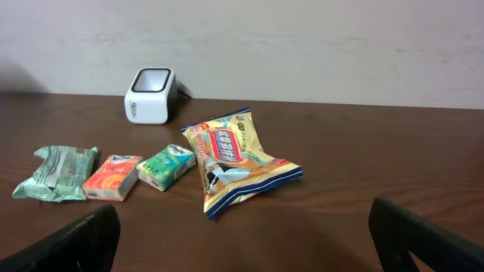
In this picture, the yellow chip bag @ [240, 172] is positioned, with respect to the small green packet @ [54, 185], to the right.
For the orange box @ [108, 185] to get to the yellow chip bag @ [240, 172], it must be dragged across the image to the right.
